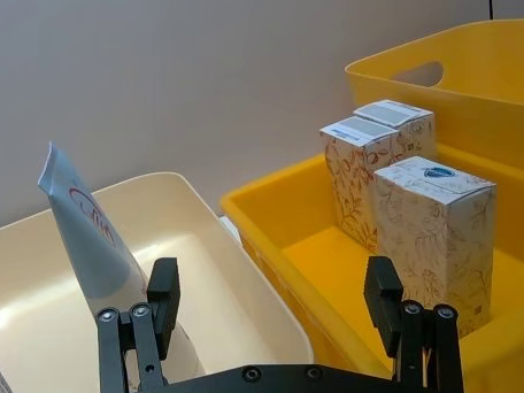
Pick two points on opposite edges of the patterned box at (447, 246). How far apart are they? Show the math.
Actual span ~ 6.7 cm
Edges: (380, 243), (492, 248)
Span in the image = sqrt((492 - 380)**2 + (248 - 243)**2) = 112 px
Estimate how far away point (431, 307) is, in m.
0.267
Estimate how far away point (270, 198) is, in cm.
39.2
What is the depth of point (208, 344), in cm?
33.5
